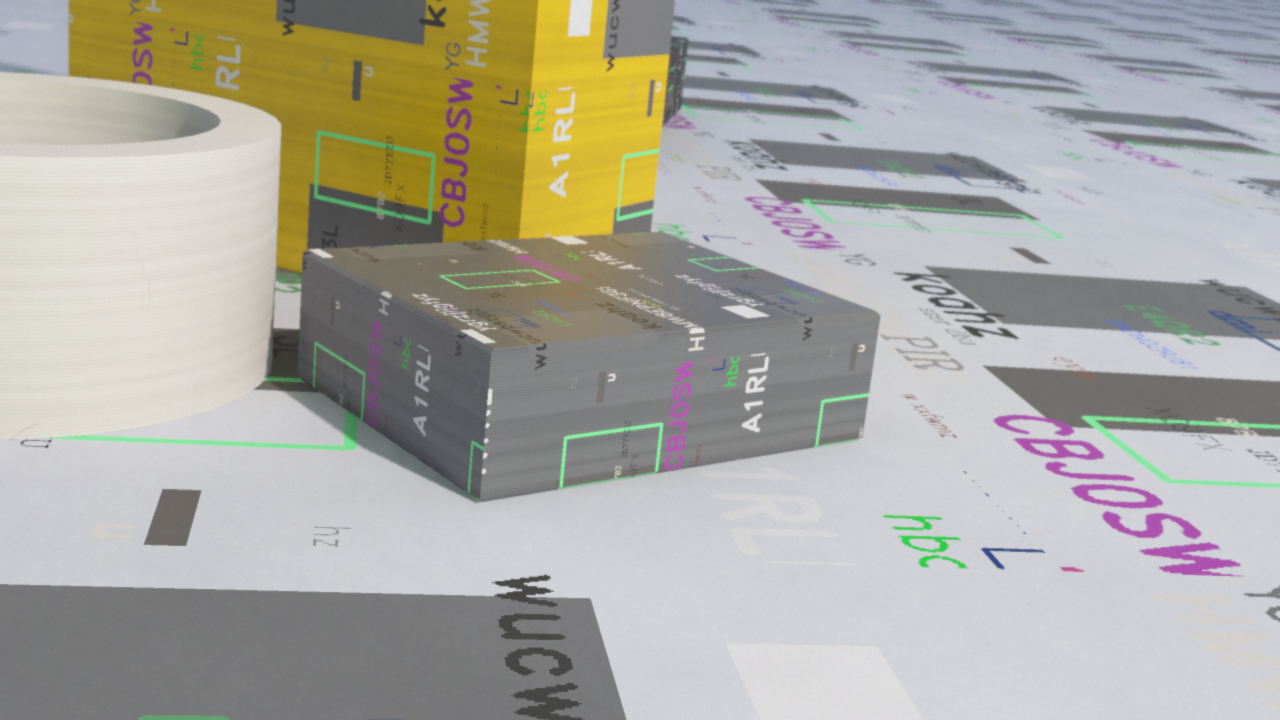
Camera distance of the box at x=580, y=357?
A. 26.4cm
B. 38.8cm
A
Figure out whether the surface at x=393, y=29 or the surface at x=117, y=302 is nearer the camera.
A. the surface at x=117, y=302
B. the surface at x=393, y=29
A
How far away from the viewer does the surface at x=55, y=17 sit?
A. 174.8cm
B. 88.9cm
B
Estimate how far from the lens the surface at x=459, y=55 is.
A. 17.7cm
B. 4.4cm
C. 8.8cm
D. 35.7cm
D
Tell me which of the surface at x=341, y=580 and the surface at x=1191, y=551 is more distant from the lens.
A. the surface at x=1191, y=551
B. the surface at x=341, y=580
A
Give me the range from the camera to the surface at x=63, y=57.
A. 25.4cm
B. 43.2cm
C. 73.3cm
D. 124.4cm
C
